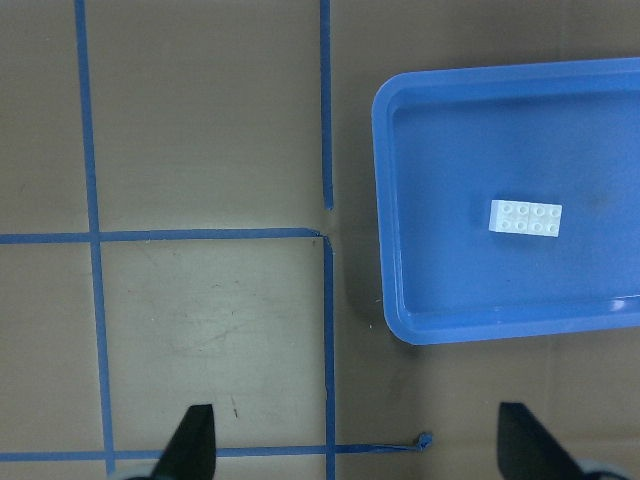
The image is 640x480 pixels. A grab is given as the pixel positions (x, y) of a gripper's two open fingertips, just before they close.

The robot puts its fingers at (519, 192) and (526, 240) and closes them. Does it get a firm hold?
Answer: Yes

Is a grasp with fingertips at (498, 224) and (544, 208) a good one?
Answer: No

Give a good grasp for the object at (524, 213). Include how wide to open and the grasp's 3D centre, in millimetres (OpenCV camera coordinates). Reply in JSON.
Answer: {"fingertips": [[517, 242], [524, 191]], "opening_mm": 53, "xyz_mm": [205, -25, 480]}

